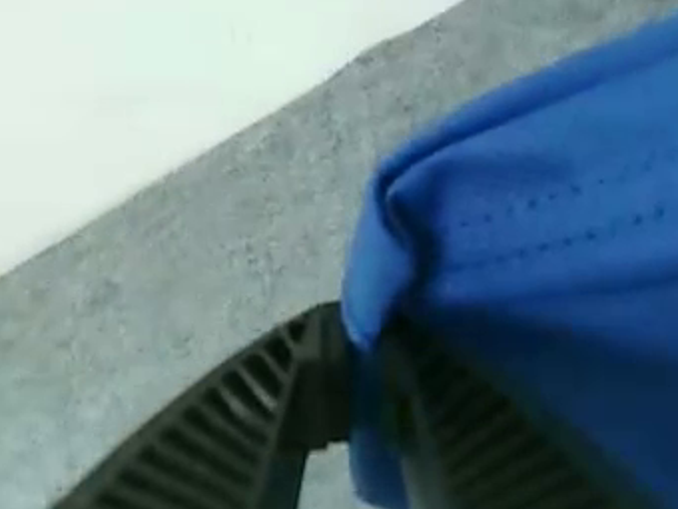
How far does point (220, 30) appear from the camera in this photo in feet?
1.415

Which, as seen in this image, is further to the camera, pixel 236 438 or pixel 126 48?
pixel 126 48

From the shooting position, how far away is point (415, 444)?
0.356 feet

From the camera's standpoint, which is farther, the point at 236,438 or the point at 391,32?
the point at 391,32

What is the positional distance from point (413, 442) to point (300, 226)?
1.022ft

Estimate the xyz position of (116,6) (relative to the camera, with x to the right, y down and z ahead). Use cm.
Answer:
(-10.1, -11.3, 41.3)

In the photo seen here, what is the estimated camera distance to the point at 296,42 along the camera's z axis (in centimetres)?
44.1

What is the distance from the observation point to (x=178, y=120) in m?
0.472

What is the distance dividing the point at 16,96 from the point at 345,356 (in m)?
0.369

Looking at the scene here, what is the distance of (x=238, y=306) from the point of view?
42.0 centimetres

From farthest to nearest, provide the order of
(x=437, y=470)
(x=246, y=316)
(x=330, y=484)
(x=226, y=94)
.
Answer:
(x=226, y=94)
(x=246, y=316)
(x=330, y=484)
(x=437, y=470)

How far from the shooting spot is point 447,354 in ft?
0.403

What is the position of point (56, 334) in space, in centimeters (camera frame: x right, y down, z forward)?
(-14.7, 4.1, 49.1)

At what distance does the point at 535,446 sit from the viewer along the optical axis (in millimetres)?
102

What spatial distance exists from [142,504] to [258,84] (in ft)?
1.244

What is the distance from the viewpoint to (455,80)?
1.307 feet

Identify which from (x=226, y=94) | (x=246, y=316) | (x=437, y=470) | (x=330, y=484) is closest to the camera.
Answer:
(x=437, y=470)

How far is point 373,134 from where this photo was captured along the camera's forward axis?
415 mm

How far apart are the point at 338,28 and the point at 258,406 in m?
0.349

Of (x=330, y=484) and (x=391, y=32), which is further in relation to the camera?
(x=391, y=32)

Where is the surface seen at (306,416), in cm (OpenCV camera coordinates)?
(-0.4, 2.1, 12.0)

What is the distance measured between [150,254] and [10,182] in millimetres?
89

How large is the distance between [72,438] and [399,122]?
214 mm
